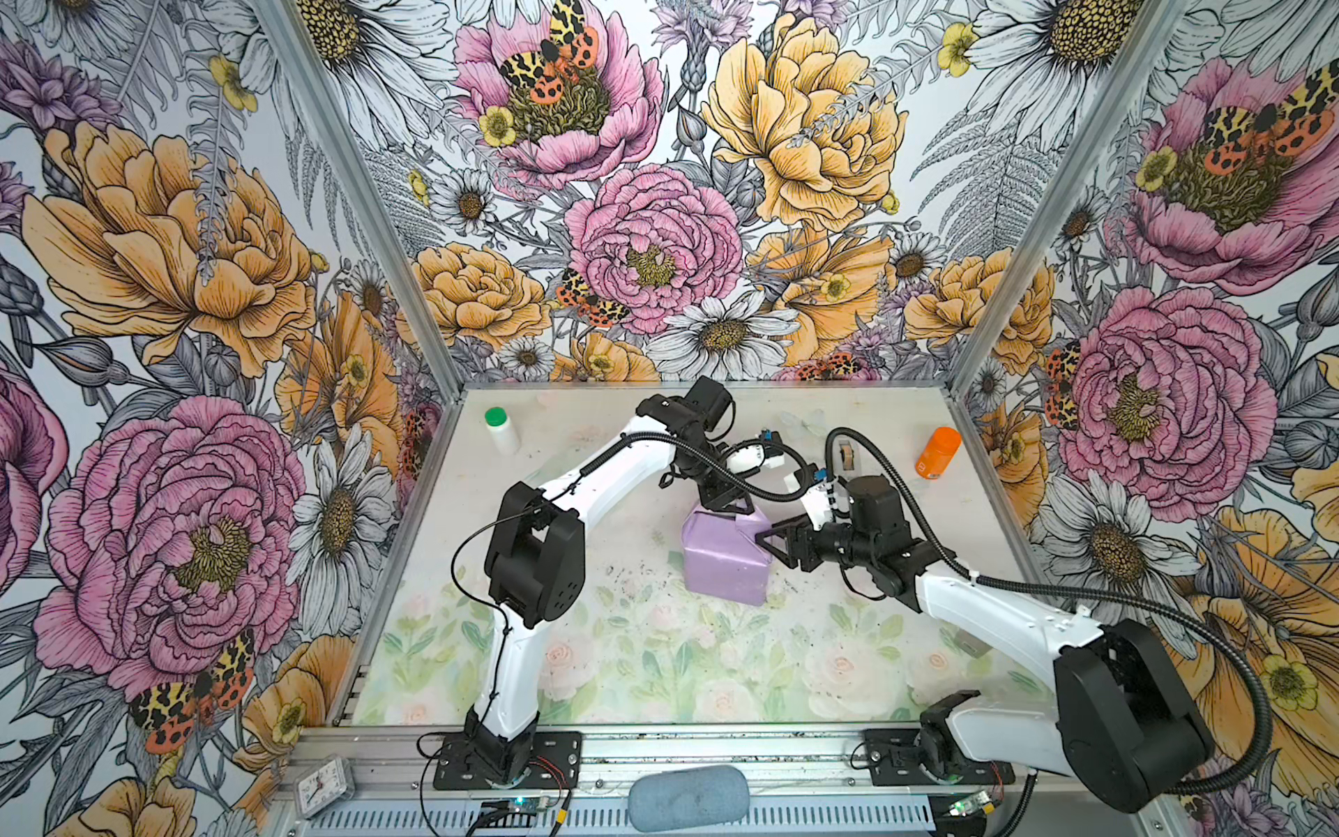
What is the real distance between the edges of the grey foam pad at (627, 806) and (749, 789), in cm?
16.2
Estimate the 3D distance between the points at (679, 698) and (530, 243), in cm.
84.8
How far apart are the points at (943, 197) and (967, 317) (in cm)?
30.3
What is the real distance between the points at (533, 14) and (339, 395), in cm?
65.2
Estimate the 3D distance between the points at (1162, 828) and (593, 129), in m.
1.30
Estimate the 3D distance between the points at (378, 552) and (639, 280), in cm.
72.0
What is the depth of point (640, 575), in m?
0.94
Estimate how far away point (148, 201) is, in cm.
56.1
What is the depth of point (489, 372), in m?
1.26
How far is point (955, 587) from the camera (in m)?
0.58
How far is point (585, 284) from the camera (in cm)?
108.3
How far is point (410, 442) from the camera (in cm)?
110.1
